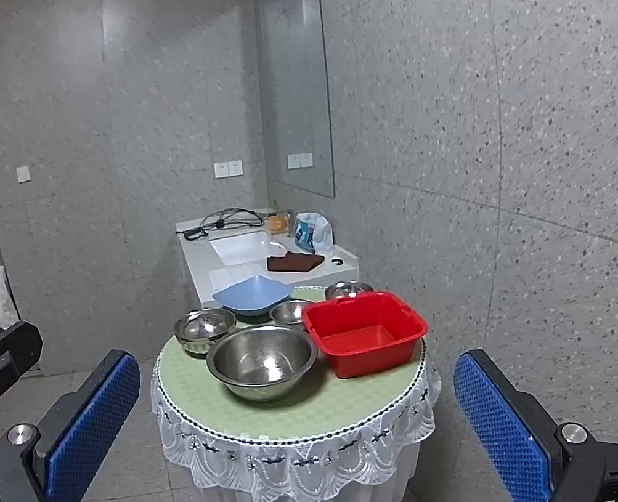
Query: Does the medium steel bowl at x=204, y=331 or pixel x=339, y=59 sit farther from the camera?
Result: Pixel x=339, y=59.
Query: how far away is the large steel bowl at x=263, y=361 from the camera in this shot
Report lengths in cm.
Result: ~72.4cm.
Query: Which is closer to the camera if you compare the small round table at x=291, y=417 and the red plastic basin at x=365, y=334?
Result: The small round table.
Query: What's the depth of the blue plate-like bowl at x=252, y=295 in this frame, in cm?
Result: ~98.6cm.
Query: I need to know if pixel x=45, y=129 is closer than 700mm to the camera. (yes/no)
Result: No.
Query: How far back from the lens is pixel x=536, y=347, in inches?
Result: ~27.8in.
